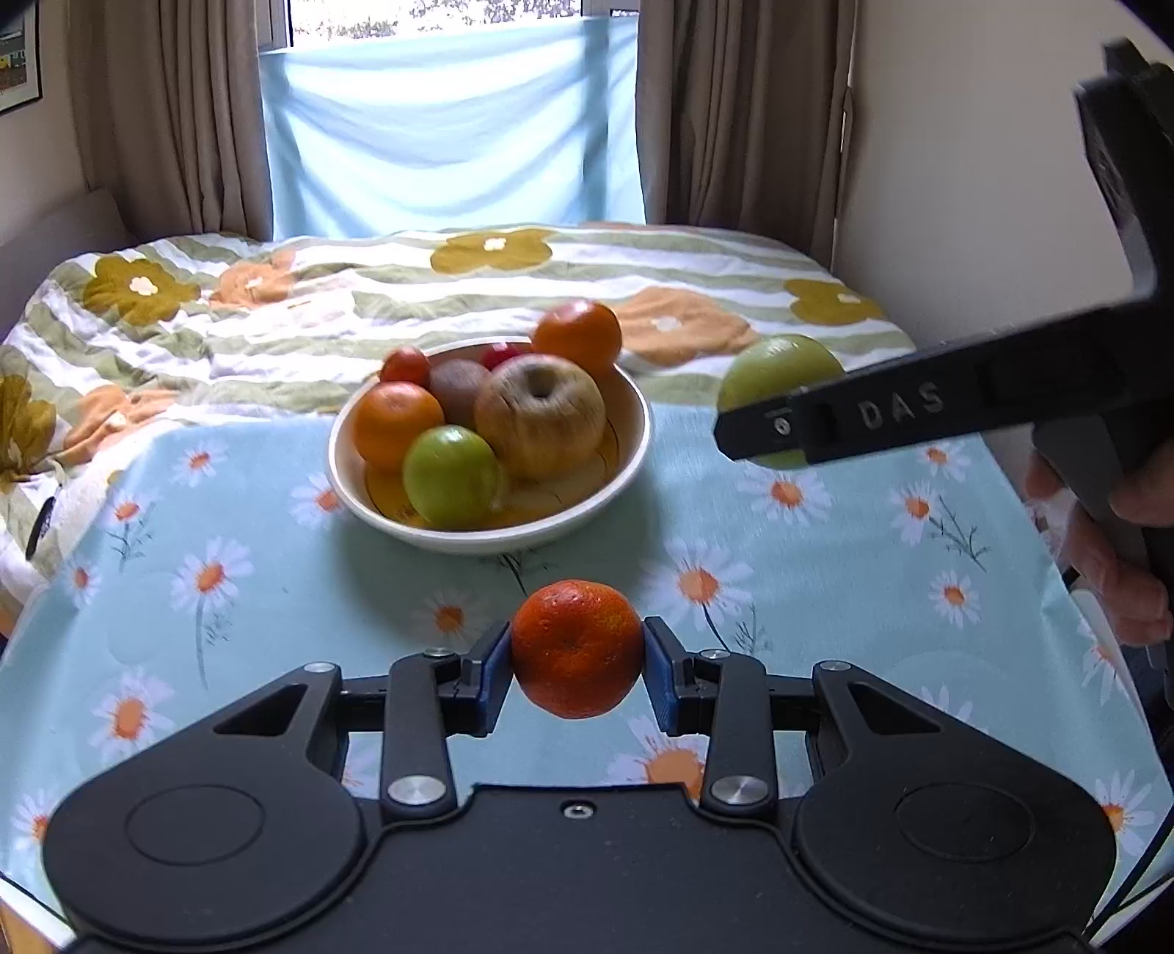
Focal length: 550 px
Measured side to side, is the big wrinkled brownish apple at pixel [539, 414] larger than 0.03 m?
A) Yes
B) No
A

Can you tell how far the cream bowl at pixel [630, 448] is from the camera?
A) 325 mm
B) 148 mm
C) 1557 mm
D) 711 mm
A

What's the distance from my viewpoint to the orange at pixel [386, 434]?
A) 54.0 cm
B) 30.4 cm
B

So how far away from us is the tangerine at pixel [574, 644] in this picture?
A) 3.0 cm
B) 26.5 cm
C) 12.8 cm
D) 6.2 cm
C

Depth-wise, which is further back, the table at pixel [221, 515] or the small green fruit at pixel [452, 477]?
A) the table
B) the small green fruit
A

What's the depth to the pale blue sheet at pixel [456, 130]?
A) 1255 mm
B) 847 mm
A

